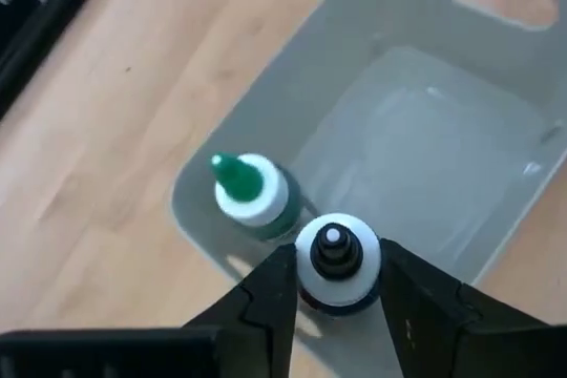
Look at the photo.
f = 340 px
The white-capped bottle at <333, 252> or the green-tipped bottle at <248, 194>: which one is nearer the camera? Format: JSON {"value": "white-capped bottle"}
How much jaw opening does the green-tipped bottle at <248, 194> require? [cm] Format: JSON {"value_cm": 2.6}
